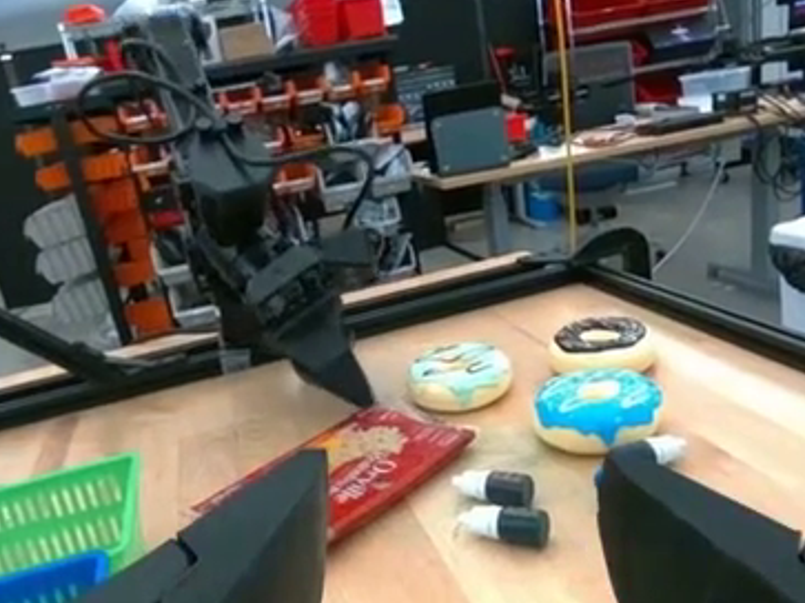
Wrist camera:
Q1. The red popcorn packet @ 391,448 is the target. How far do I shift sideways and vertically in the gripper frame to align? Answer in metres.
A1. Left by 0.011 m, then down by 0.173 m.

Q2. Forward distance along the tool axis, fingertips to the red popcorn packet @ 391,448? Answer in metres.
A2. 0.335 m.

